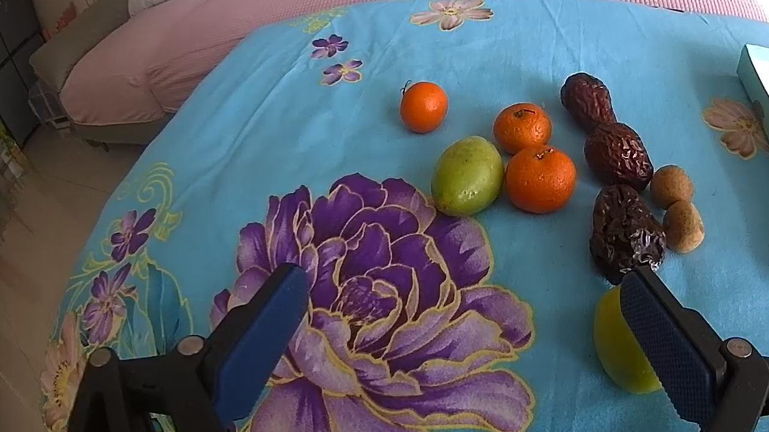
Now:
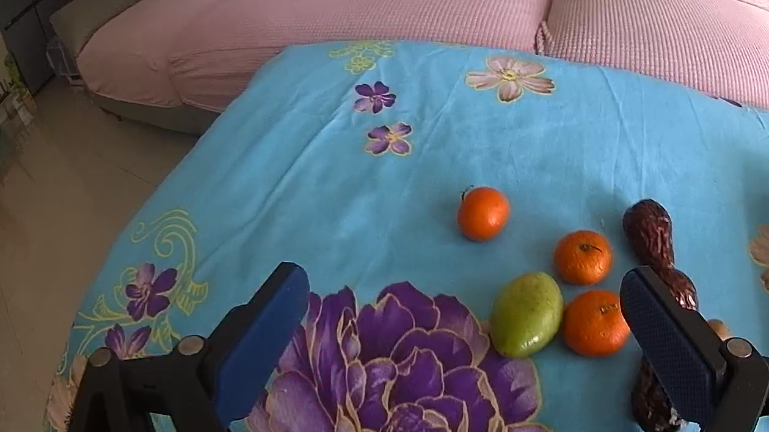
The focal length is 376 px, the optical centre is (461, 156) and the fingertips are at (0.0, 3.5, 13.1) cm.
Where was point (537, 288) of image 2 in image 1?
[470, 144]
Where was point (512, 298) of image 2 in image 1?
[445, 155]
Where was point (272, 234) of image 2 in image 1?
[241, 161]
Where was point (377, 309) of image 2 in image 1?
[329, 199]
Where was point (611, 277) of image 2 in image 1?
[551, 142]
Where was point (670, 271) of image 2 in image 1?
[608, 121]
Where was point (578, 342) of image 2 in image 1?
[519, 191]
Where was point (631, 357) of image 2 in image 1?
[584, 212]
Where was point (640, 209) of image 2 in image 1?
[572, 80]
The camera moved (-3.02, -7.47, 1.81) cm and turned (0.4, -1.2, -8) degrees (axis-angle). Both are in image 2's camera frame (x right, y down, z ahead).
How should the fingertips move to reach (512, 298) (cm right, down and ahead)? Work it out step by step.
In image 1: (445, 155)
Lens distortion: small
Without the rotation = (445, 155) rotated by (-0.4, 1.2, 8) degrees = (453, 156)
Shift in y = 156 - 298 = -142 px
Pixels from centre = 156 - 156 = 0 px
Depth = (focal length * move down - pixels from centre * move ahead) / shift = (376 * (-7.47) - 0 * 1.81) / (-142) = (-2808.72 - 0) / (-142) = -2808.72 / (-142) = 19.8 cm
Right of the camera ≈ 2.9 cm
Down from the camera ≈ 7.9 cm
From the fingertips = (right, down, depth) - fingertips = (2.9, 7.9, 19.8) - (0.0, 3.5, 13.1) = (2.9, 4.4, 6.7) cm
Between the fingers? no
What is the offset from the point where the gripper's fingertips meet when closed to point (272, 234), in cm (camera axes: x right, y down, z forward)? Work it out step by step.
In image 1: (241, 161)
Lens distortion: too large to triangulate
Depth ≈ 24.2 cm
Right of the camera ≈ -13.6 cm
Down from the camera ≈ 5.6 cm
From the fingertips = (right, down, depth) - fingertips = (-13.6, 5.6, 24.2) - (0.0, 3.5, 13.1) = (-13.6, 2.1, 11.1) cm
Between the fingers? no
